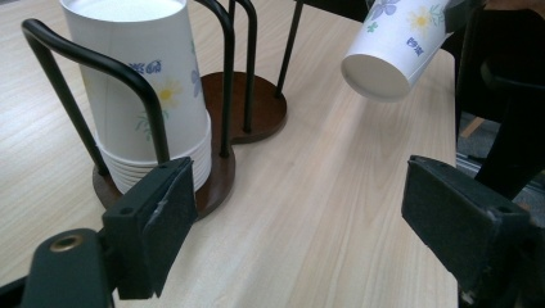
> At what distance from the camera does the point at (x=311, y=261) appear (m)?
Approximately 0.197 metres.
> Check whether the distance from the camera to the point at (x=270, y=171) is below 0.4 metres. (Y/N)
Y
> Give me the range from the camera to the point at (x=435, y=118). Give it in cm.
Around 33.5 centimetres.
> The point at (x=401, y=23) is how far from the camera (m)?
Roughly 0.184 metres.
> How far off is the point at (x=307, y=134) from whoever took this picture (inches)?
Looks like 11.3 inches.
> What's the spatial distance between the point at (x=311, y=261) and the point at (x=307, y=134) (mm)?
roughly 131 millimetres
